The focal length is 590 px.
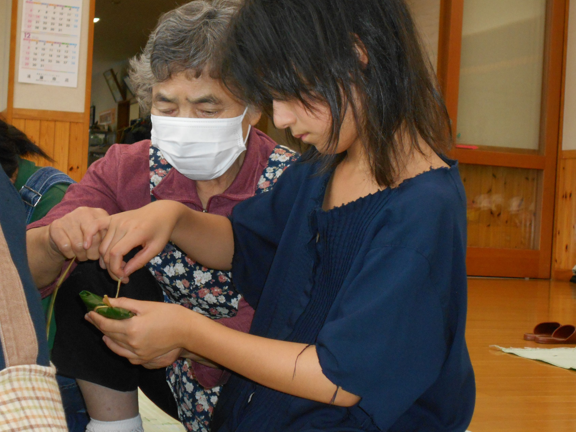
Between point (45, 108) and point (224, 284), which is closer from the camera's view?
point (224, 284)

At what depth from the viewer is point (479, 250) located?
17.1 ft

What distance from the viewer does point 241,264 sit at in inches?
45.8

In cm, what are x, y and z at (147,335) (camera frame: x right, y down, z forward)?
(-19, 16, 82)

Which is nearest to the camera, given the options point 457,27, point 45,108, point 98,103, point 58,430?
point 58,430

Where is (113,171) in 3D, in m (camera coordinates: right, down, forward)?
(-0.40, -0.10, 1.38)

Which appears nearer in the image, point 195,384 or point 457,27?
point 195,384

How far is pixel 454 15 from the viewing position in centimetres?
501

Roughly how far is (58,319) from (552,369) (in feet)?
6.02

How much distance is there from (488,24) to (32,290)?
546 cm

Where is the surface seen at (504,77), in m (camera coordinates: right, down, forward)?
(1.93, -1.23, 5.29)

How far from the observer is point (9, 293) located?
1.37 ft

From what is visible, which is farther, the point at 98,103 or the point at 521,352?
the point at 98,103

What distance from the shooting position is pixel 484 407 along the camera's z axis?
173 cm

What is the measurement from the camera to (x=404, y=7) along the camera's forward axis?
0.90m

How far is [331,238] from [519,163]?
15.9ft

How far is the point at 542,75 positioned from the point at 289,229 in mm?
5146

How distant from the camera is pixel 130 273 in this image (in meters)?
1.09

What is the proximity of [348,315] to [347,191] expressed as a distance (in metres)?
0.29

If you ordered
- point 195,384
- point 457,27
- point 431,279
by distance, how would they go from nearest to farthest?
1. point 431,279
2. point 195,384
3. point 457,27

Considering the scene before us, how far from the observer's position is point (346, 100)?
85cm

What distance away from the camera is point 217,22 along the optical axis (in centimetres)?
130

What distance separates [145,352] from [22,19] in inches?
134
